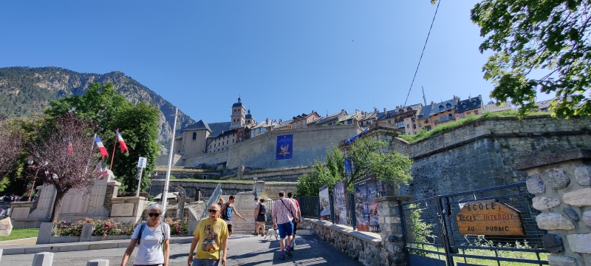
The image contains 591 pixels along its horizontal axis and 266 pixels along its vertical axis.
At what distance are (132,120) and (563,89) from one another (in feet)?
97.0

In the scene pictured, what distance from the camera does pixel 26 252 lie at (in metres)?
9.53

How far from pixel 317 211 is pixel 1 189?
2712 centimetres

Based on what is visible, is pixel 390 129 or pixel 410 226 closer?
pixel 410 226

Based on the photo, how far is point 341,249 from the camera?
25.5 ft

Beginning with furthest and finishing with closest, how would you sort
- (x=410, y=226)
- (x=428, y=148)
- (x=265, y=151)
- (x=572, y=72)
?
1. (x=265, y=151)
2. (x=428, y=148)
3. (x=572, y=72)
4. (x=410, y=226)

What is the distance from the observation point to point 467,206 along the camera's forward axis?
379cm

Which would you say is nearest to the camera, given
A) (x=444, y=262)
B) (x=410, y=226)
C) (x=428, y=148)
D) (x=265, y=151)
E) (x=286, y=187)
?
(x=444, y=262)

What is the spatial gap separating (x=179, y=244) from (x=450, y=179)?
14192 mm

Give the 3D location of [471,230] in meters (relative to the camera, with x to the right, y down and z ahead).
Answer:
(2.26, 1.25, 3.67)

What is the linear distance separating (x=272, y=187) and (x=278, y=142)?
25692 mm

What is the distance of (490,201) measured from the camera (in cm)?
347

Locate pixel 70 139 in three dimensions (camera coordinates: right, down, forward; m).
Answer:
(-14.19, 0.40, 18.05)

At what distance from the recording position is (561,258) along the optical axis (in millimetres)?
2703

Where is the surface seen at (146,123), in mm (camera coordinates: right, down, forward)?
(-14161, -949, 27219)

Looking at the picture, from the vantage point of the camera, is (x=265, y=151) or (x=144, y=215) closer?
(x=144, y=215)

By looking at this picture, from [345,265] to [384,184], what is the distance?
2306 mm

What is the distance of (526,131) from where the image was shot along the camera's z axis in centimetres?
1445

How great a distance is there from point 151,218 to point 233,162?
56737mm

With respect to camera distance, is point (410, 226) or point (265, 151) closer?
point (410, 226)

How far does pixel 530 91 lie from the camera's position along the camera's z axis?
21.0 ft

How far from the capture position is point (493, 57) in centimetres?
795

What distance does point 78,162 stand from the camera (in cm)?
1569
